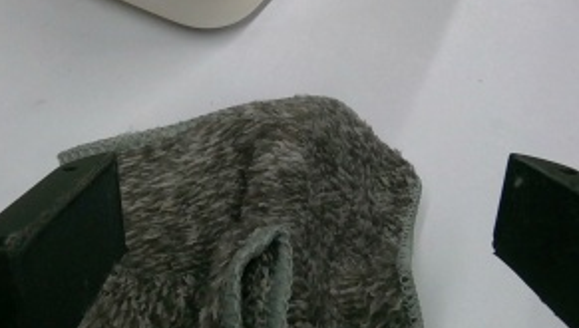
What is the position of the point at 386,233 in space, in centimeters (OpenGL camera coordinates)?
(3.6, -2.6, -16.4)

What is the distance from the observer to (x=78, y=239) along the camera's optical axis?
2.96 inches

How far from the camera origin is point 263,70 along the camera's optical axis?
0.218 metres

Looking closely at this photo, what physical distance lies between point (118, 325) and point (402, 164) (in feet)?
0.381

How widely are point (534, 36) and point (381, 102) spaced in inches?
4.19

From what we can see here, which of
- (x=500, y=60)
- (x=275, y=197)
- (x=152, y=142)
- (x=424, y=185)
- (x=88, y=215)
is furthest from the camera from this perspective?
(x=500, y=60)

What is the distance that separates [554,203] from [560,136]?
0.493 ft

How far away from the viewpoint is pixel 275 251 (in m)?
0.105

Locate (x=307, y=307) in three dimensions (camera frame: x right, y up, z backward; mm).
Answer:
(4, -32, -100)

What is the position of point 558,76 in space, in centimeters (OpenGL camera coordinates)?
(14.1, 4.6, -23.0)

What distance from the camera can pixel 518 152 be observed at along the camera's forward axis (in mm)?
204

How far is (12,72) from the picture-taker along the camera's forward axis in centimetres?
20.6

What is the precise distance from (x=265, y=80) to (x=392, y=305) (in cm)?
12.4

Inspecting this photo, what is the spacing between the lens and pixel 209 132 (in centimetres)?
15.2

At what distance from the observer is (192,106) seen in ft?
0.667

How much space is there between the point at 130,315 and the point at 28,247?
70mm

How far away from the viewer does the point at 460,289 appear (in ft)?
0.556

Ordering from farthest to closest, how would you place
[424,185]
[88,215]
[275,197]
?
[424,185] → [275,197] → [88,215]

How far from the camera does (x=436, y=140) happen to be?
8.03 inches

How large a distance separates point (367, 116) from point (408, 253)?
0.074m

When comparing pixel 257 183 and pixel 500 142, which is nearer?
pixel 257 183

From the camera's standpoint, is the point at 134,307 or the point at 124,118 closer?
the point at 134,307

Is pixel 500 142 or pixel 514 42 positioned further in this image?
pixel 514 42
